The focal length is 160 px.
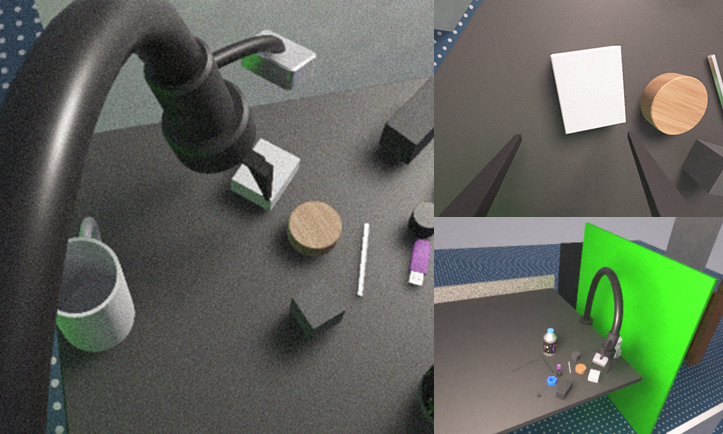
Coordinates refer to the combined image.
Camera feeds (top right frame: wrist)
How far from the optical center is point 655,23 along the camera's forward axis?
0.123m

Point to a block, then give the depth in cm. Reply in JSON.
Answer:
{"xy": [590, 88], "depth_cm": 11.3}

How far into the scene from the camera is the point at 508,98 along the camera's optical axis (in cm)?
13.4

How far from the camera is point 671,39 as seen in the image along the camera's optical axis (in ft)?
0.421

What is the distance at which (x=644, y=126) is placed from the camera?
15.5 centimetres

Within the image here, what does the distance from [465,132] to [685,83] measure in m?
0.179

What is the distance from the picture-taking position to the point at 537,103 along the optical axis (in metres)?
0.138

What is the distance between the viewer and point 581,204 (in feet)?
0.594

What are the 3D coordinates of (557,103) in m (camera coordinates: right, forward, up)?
(-0.017, 0.139, 0.005)

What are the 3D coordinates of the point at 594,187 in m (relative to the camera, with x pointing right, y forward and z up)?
(0.017, 0.175, -0.080)

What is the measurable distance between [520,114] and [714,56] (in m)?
0.173

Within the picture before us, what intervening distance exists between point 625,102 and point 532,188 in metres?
0.121

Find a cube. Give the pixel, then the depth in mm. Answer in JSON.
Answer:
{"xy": [717, 169], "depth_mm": 142}

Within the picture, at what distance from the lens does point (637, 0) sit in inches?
4.57

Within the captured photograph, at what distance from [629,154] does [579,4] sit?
141mm

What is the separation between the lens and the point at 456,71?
12.4 cm

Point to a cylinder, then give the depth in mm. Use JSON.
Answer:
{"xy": [674, 103], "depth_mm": 127}
